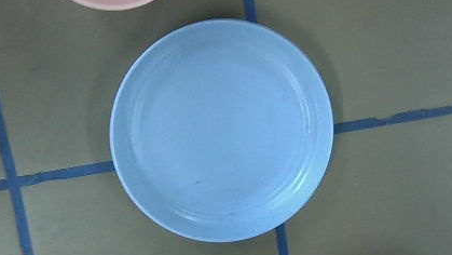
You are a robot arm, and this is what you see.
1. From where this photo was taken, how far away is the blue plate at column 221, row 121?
46.8 centimetres
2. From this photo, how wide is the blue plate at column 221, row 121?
20.0 centimetres
